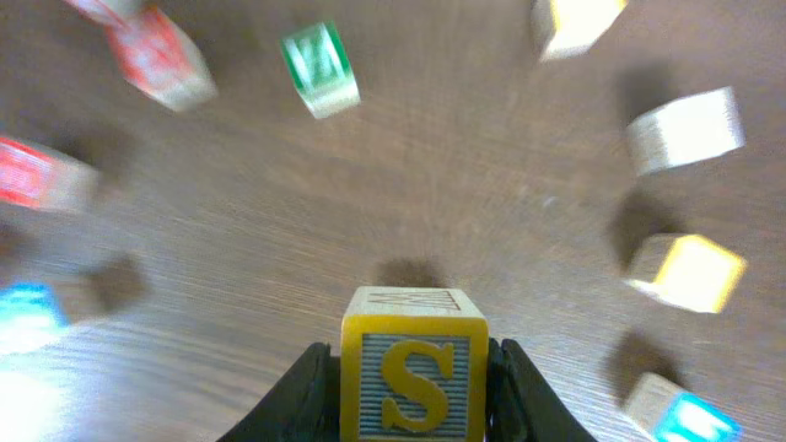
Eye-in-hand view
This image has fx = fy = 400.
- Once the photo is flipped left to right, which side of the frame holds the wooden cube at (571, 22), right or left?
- Left
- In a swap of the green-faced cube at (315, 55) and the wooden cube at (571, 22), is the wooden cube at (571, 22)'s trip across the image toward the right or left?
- Left
